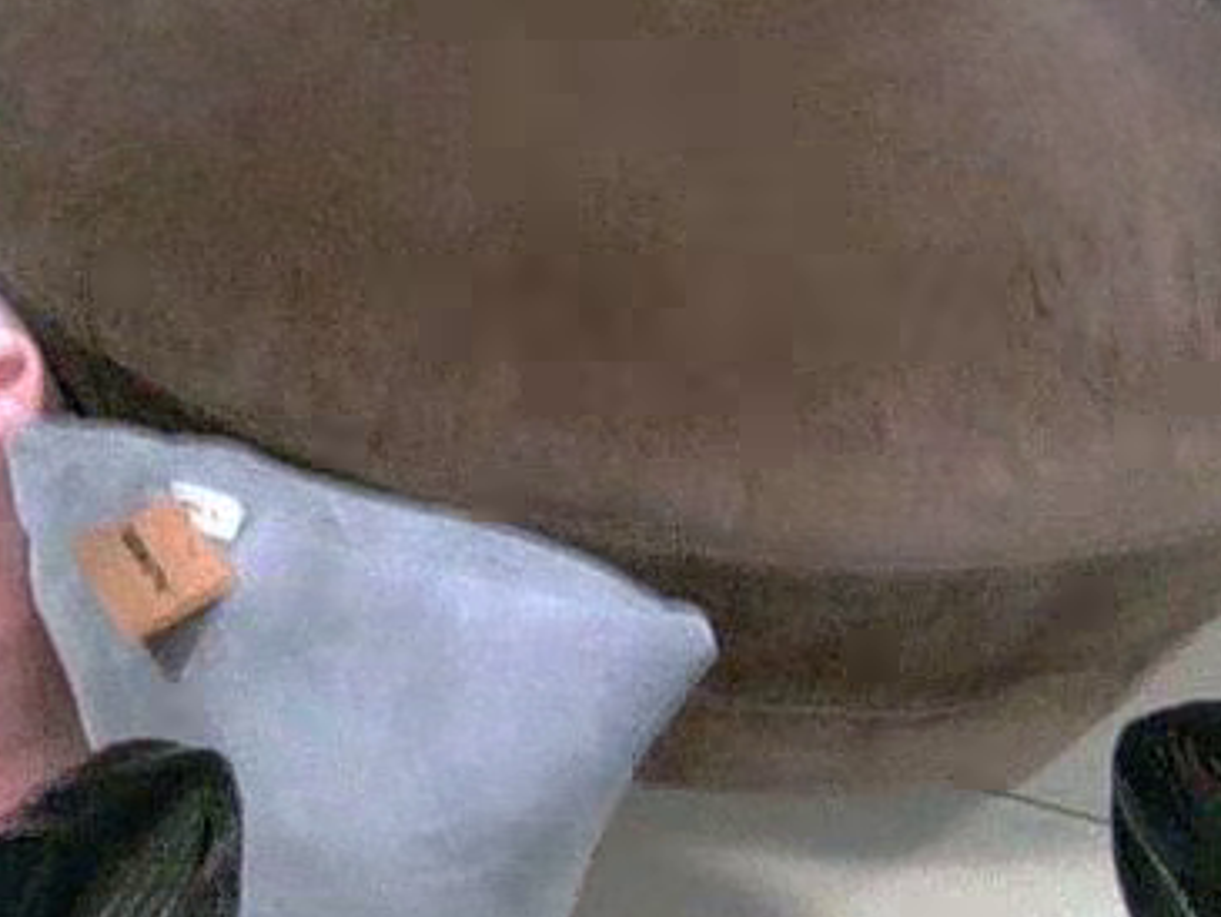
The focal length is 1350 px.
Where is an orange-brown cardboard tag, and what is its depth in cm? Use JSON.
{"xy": [152, 563], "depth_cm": 49.5}
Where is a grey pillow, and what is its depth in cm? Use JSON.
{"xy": [433, 694], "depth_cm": 49.3}
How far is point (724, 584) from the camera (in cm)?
54.3
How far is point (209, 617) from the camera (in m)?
0.50
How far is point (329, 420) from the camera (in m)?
0.55
